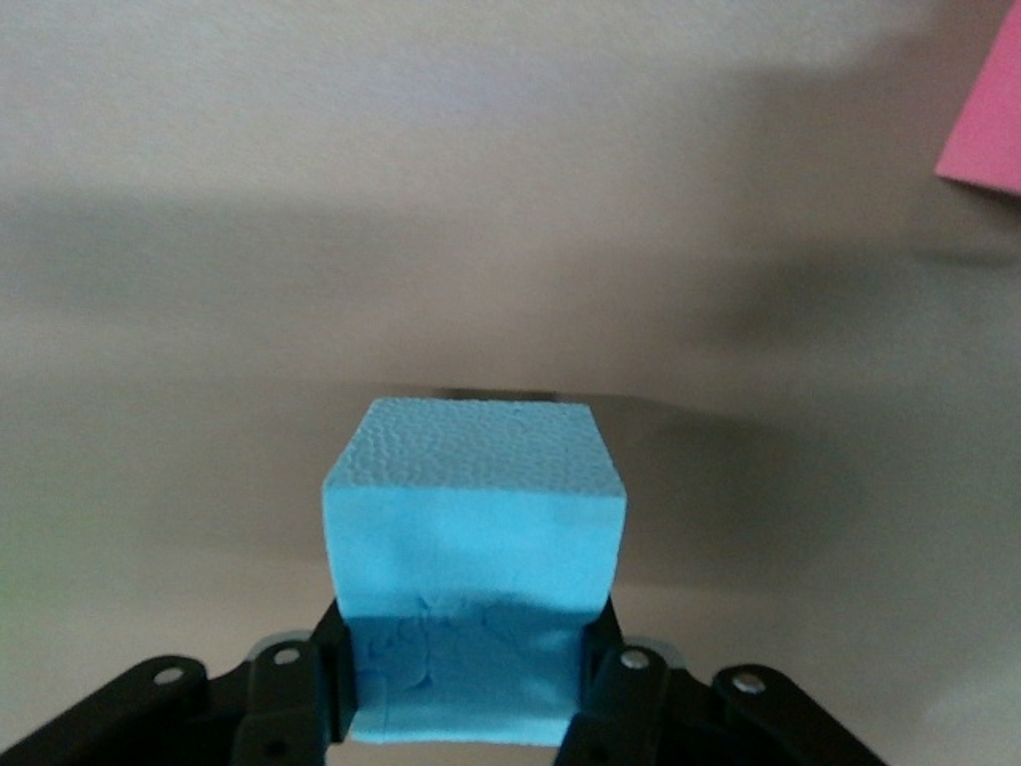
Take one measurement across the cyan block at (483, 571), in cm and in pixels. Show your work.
True size ≈ 5.6 cm
Endpoints: (332, 569), (613, 574)
Size in pixels = √((613 − 332)² + (574 − 569)²) = 281 px
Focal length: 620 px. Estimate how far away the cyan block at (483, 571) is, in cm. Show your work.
Depth = focal length × true size / size in pixels = 620 × 5.6 / 281 = 12.4 cm
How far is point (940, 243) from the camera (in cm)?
17.0
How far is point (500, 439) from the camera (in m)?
0.141
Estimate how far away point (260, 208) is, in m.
0.171
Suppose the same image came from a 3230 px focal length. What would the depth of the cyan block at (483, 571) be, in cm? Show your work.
Depth = focal length × true size / size in pixels = 3230 × 5.6 / 281 = 64.4 cm
